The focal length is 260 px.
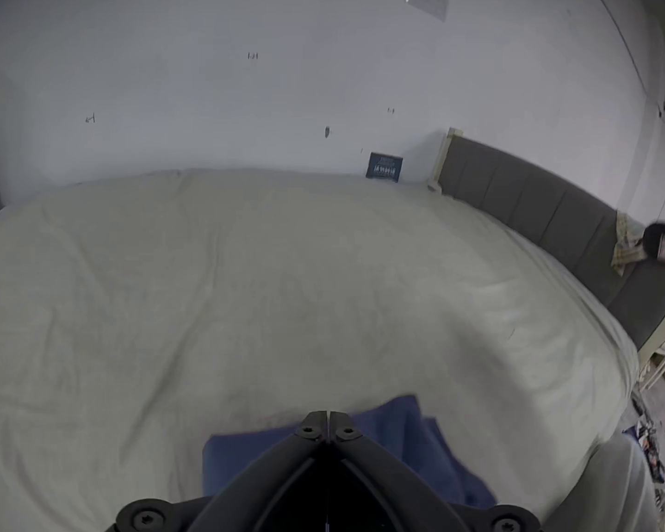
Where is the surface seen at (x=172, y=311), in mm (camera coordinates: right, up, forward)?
(-204, -52, 292)

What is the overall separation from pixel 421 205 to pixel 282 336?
0.746 metres

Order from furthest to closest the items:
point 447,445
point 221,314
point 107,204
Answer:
point 107,204, point 221,314, point 447,445

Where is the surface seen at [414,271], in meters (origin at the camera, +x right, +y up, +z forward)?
(0.154, -0.009, 0.482)

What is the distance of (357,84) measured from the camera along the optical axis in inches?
36.95

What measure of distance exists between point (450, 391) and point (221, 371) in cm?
26.6

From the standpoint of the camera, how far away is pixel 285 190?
746mm

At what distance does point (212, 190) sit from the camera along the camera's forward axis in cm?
66.5

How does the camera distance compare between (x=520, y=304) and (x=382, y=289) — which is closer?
(x=382, y=289)

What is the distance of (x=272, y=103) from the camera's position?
2.915 ft

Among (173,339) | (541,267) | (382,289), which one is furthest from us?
(541,267)

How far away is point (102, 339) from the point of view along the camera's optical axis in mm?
227

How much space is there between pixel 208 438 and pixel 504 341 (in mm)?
443

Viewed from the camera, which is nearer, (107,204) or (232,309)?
(232,309)

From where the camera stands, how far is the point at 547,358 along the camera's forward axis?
13.69 inches

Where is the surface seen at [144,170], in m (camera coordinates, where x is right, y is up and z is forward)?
(-0.734, 0.402, 0.833)

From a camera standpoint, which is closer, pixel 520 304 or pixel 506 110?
pixel 520 304

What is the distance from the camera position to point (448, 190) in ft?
3.716

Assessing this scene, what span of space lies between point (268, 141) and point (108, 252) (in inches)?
30.71

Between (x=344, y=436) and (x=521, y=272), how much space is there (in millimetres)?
710

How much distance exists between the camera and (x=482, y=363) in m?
0.322

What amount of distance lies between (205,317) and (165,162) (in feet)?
2.910

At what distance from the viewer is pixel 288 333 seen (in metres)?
0.306
